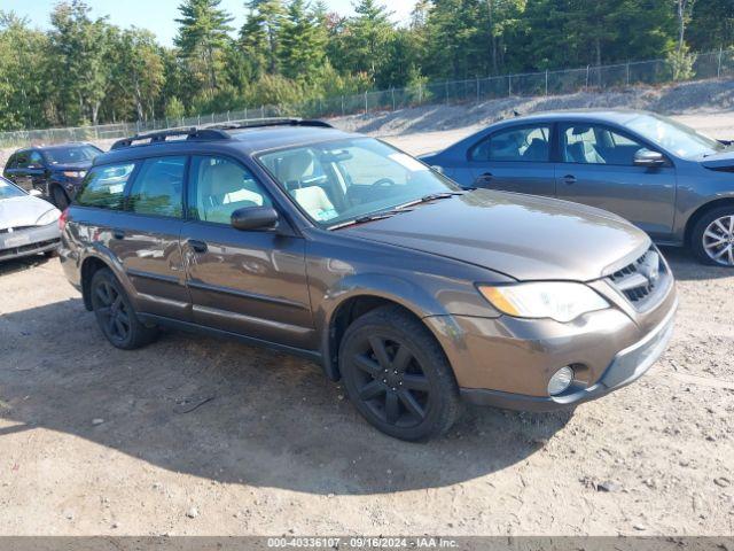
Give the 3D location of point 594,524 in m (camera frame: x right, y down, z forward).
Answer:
(1.04, 1.13, 2.94)

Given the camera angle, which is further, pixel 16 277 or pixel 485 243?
pixel 16 277

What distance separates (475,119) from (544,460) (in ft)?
132

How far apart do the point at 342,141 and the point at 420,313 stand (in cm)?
193

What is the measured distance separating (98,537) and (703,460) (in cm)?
308

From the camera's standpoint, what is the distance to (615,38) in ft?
150

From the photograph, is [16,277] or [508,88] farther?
[508,88]

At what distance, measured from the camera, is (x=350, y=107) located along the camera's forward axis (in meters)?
52.3

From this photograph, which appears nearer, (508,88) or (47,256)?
(47,256)

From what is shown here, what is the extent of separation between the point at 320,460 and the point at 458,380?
94cm

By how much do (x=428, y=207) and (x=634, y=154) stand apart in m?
3.46

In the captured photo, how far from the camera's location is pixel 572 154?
7078 mm

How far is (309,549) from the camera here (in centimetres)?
298

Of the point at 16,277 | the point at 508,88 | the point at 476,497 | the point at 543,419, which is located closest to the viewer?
the point at 476,497

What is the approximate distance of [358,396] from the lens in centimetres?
386

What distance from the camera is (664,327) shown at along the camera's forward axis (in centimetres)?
359

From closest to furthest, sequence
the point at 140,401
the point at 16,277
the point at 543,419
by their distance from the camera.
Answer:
the point at 543,419 < the point at 140,401 < the point at 16,277

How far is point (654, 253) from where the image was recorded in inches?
155

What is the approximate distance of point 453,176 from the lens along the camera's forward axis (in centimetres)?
777

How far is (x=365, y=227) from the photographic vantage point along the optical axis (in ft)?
12.7

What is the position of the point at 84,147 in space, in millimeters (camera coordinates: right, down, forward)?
(-6837, -3093, 15602)

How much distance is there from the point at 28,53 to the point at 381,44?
39098 millimetres

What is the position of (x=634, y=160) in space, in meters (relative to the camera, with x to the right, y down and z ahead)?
(2.71, -1.17, 6.53)
